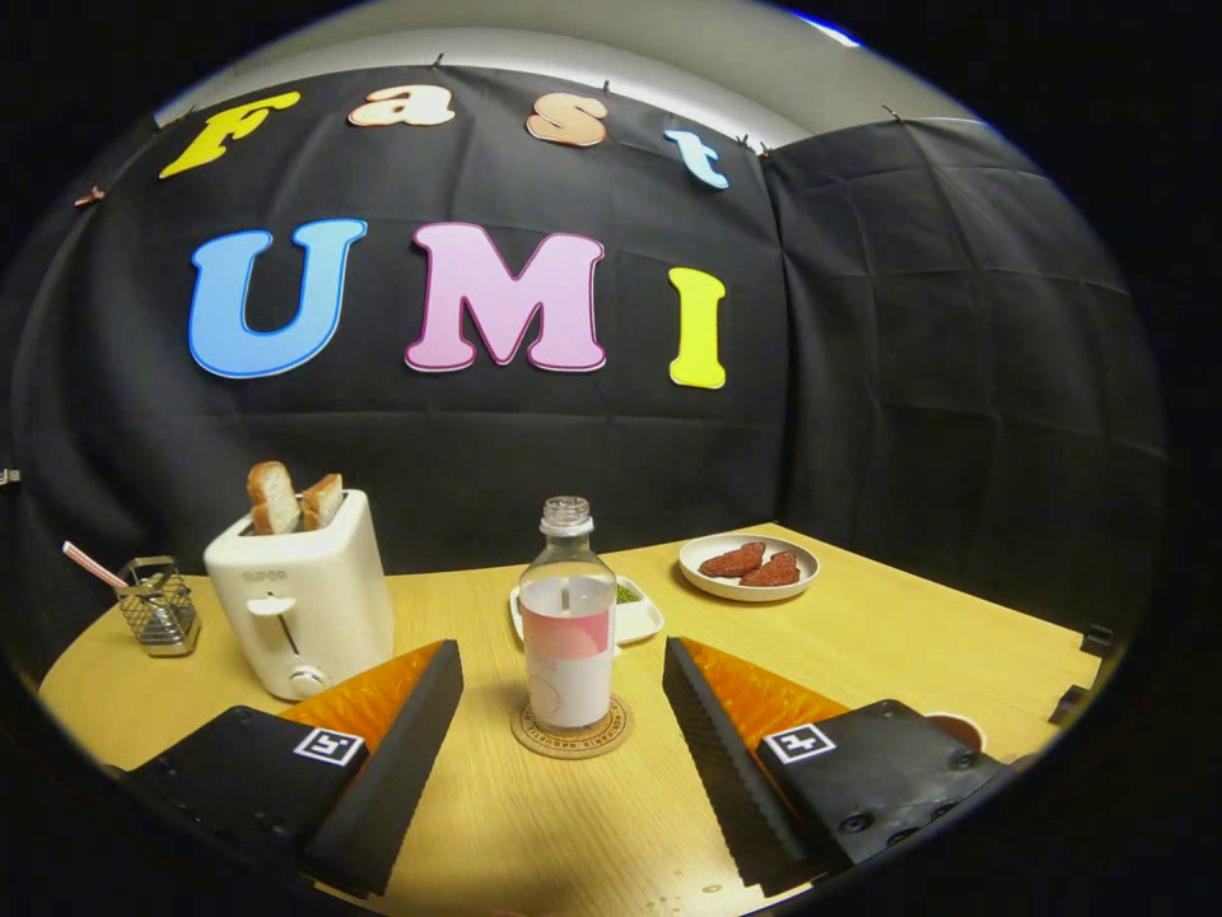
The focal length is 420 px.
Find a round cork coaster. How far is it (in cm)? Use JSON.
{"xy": [573, 729], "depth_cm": 23.5}
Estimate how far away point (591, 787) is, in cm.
18.8
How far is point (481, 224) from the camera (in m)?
0.57
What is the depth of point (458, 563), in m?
0.64
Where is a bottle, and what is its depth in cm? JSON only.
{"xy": [568, 618], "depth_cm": 20.8}
